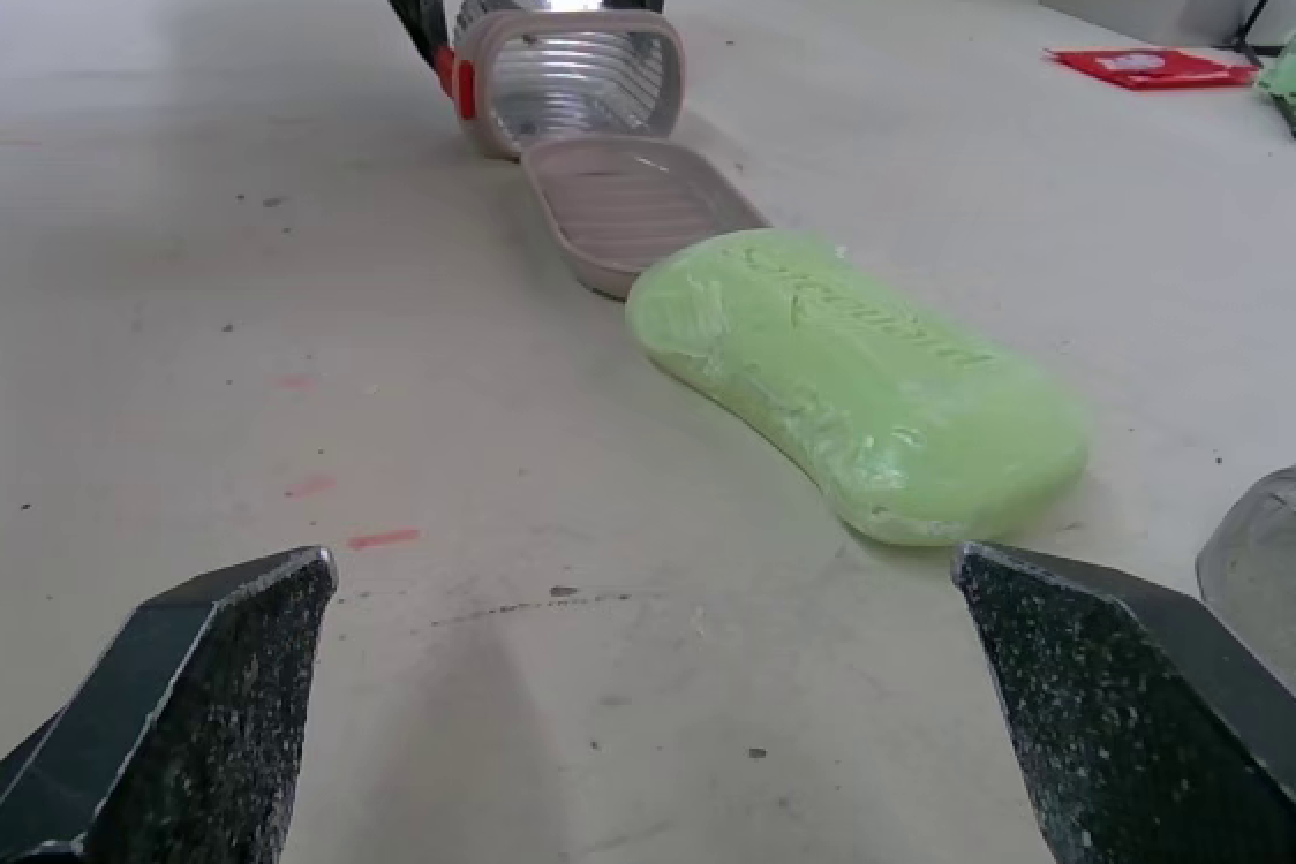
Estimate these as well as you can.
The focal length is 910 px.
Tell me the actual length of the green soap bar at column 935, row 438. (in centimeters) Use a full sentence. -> Tip to tip, the green soap bar at column 935, row 438 measures about 8.9 cm.
